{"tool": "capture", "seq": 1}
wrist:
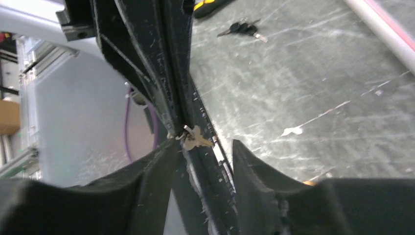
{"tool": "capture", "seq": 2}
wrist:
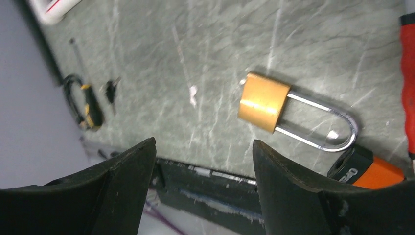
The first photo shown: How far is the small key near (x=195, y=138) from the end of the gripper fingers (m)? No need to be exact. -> 0.01m
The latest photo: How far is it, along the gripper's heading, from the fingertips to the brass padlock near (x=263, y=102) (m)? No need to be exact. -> 0.07m
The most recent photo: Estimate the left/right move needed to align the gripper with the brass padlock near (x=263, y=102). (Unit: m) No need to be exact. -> right by 0.06m
